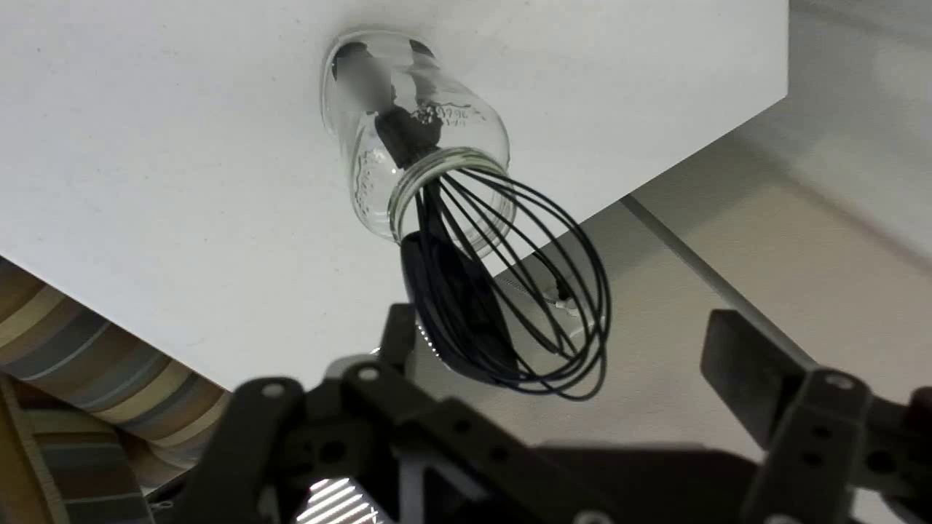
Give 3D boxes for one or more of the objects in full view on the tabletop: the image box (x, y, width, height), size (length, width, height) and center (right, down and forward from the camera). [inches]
clear glass jar: [321, 29, 194, 213], [3.2, 1.6, 6.8], [-1.5, -3.3, 11.9] in

